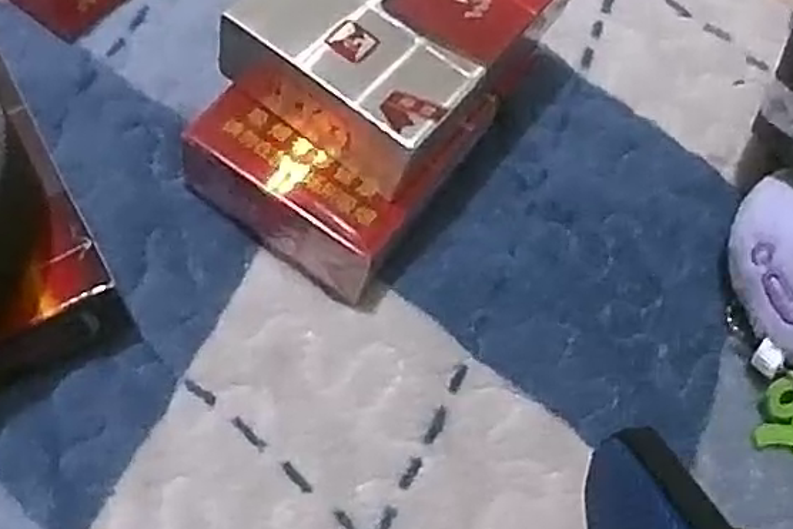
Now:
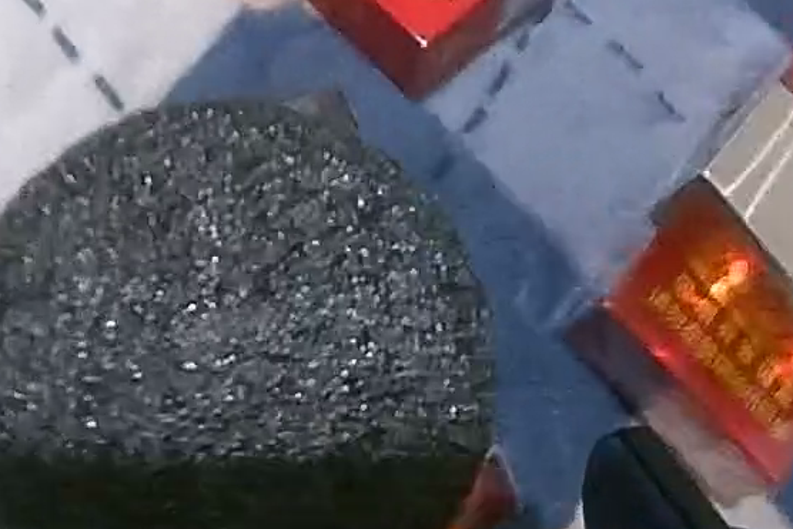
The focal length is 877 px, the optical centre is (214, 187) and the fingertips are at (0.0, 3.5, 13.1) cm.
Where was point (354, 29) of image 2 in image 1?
[23, 1]
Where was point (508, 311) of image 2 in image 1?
[142, 172]
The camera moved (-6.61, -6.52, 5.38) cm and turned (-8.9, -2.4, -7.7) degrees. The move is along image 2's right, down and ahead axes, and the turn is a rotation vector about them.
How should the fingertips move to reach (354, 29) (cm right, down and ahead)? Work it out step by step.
Same point in image 1: (23, 1)
Lens distortion: small
Corrected for the turn = (23, 1) rotated by (8.9, 2.4, 7.7) degrees = (90, -168)
Disparity in x = 90 - 354 = -264 px
Pixels from centre = 90 - 214 = -124 px
Depth = (focal length × move right - pixels from centre × move ahead) / disparity = (877 × (-6.61) - (-124) × 5.38) / (-264) = (-5796.97 - (-667.12)) / (-264) = -5129.85 / (-264) = 19.4 cm
Right of the camera = (x - centre x) × depth / focal length = (354 - 214) × 19.4 / 877 = 3.1 cm
Down from the camera = (y - centre y) × depth / focal length = (29 - 187) × 19.4 / 877 = -3.5 cm
From the fingertips = (right, down, depth) - fingertips = (3.1, -3.5, 19.4) - (0.0, 3.5, 13.1) = (3.1, -7.0, 6.3) cm
Between the fingers? no
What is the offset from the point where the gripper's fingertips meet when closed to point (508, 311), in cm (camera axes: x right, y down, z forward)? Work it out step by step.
Same point in image 1: (142, 172)
Lens distortion: small
Corrected for the turn = (142, 172) rotated by (8.9, 2.4, 7.7) degrees = (190, 28)
Disparity in x = 190 - 508 = -318 px
Pixels from centre = 190 - 214 = -24 px
Depth = (focal length × move right - pixels from centre × move ahead) / disparity = (877 × (-6.61) - (-24) × 5.38) / (-318) = (-5796.97 - (-129.12)) / (-318) = -5667.85 / (-318) = 17.8 cm
Right of the camera ≈ 6.3 cm
Down from the camera ≈ 2.6 cm
From the fingertips = (right, down, depth) - fingertips = (6.3, 2.6, 17.8) - (0.0, 3.5, 13.1) = (6.3, -0.9, 4.7) cm
Between the fingers? no
